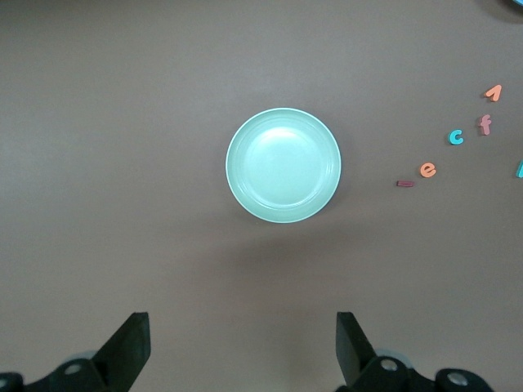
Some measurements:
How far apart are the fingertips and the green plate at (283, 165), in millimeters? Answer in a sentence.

The separation between the fingertips and the green plate at (283, 165) measures 416mm.

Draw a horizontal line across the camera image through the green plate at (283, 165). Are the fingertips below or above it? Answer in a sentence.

The fingertips appear below the green plate at (283, 165) in the camera image.

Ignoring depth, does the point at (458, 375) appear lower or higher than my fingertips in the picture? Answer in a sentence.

In the picture, the point at (458, 375) appears lower than the fingertips.

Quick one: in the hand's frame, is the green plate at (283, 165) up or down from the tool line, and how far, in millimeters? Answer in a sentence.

In the gripper frame, the vertical correction needed to align with the green plate at (283, 165) is 87mm up.

